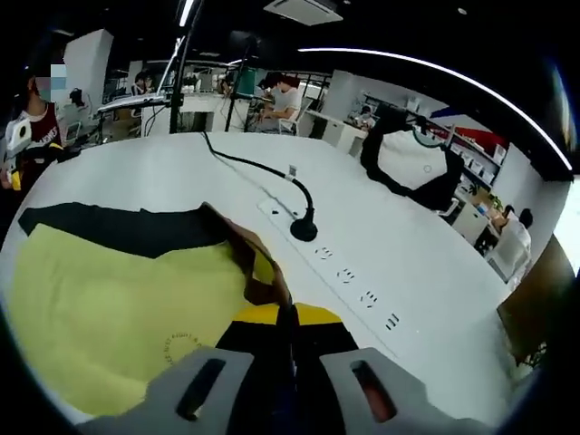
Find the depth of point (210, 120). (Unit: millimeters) 1853 mm
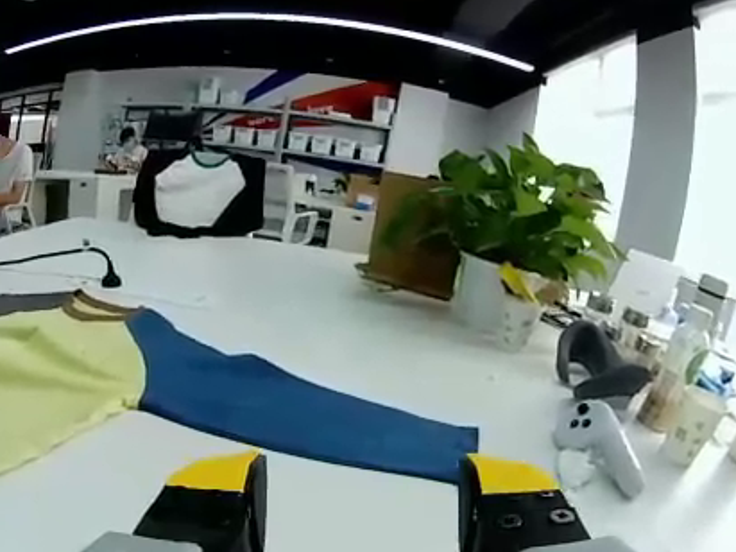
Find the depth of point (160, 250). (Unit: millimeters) 805 mm
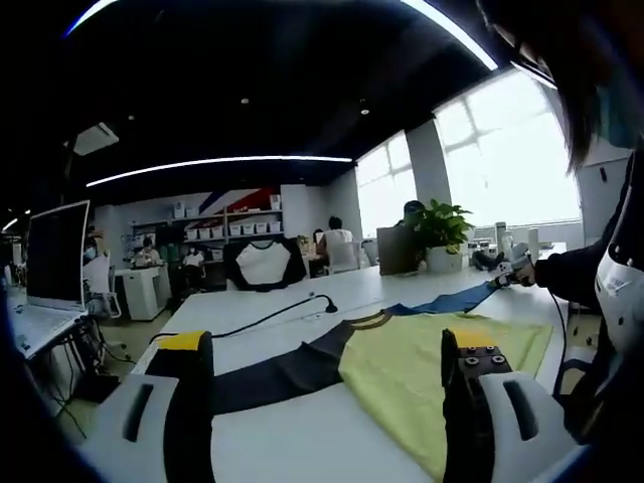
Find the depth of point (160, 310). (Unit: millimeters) 2574 mm
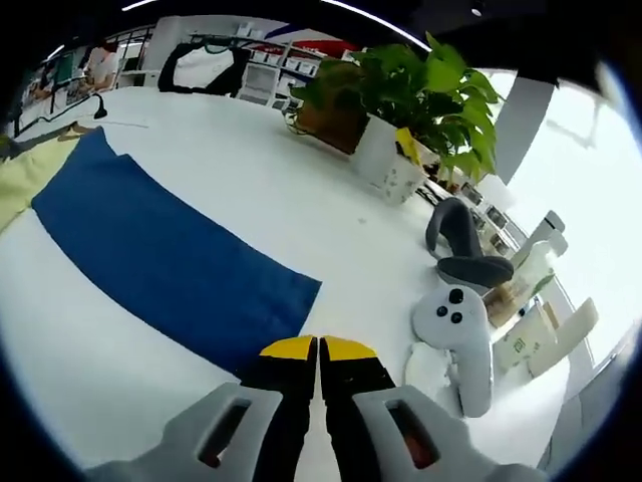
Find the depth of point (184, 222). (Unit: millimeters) 147 mm
